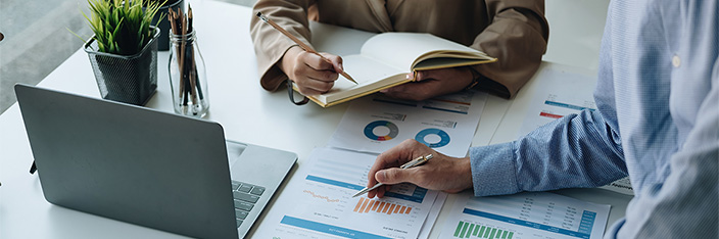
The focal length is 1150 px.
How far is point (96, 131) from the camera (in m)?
1.424
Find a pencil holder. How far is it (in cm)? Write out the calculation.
Position in the image: (188, 76)
Edges: (182, 35), (193, 115)
Size in pixels = √((193 − 182)² + (115 − 35)²) = 81 px
True size ≈ 11.7 cm
Depth = focal length × true size ÷ size in pixels = 1150 × 11.7 ÷ 81 = 166.1 cm
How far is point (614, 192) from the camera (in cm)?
154.8
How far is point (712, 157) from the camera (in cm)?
113.8
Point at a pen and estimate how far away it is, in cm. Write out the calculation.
Position in the image: (300, 43)
Edges: (257, 12), (356, 83)
Size in pixels = √((356 − 257)² + (83 − 12)²) = 122 px
True size ≈ 18.0 cm
Depth = focal length × true size ÷ size in pixels = 1150 × 18.0 ÷ 122 = 169.7 cm
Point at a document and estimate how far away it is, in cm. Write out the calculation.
Position in the image: (411, 124)
Edges: (333, 134), (478, 117)
Size in pixels = √((478 − 333)² + (134 − 117)²) = 146 px
True size ≈ 21.4 cm
Depth = focal length × true size ÷ size in pixels = 1150 × 21.4 ÷ 146 = 168.6 cm
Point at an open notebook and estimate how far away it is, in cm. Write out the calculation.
Position in the image: (385, 59)
Edges: (316, 49), (495, 59)
Size in pixels = √((495 − 316)² + (59 − 49)²) = 179 px
True size ≈ 27.3 cm
Depth = focal length × true size ÷ size in pixels = 1150 × 27.3 ÷ 179 = 175.4 cm
